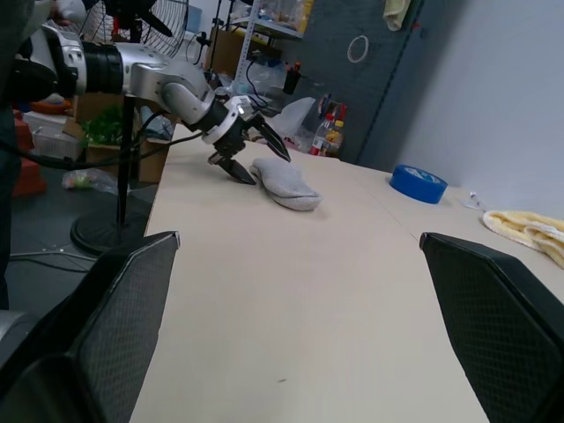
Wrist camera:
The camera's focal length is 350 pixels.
quick check: the point at x=423, y=27 or the point at x=306, y=200 closer to cam? The point at x=306, y=200
How much more remote from the camera is the point at x=318, y=229 than the point at x=77, y=63 in cm? A rough figure will do. Spell it out. Nine centimetres
How far apart, point to point, are the point at x=423, y=27 and the point at x=306, y=200 in cm? A rough figure will do. Spell it out. Eighty-seven centimetres
What depth does the camera see the point at x=260, y=188 at in cm? A rough figure will do. Spell it out. Fifty-three centimetres
Tell me how far into the scene the point at x=403, y=18 sits, measured from the camera. Report lengths in cm. A rough figure will do. Spell it out. One hundred three centimetres
How much distance separates the camera from the point at x=152, y=93 in cm? A rough figure will do. Spell it out. Forty-two centimetres
